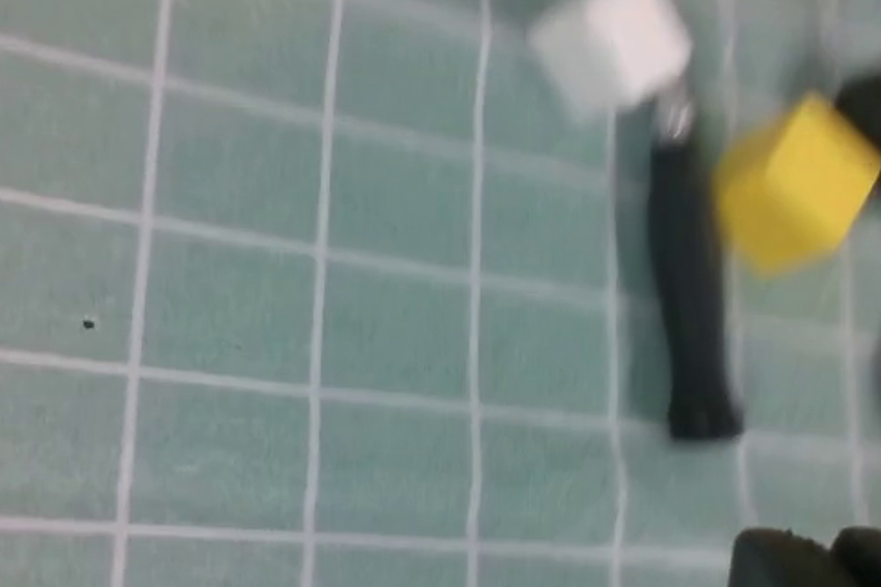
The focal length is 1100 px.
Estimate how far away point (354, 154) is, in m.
0.323
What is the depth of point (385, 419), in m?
0.312
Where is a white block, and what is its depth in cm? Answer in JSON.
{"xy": [609, 37], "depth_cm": 32.1}
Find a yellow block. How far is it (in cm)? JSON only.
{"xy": [794, 185], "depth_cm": 34.5}
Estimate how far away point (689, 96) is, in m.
0.375
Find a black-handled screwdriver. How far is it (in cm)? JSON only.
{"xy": [687, 292], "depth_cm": 33.6}
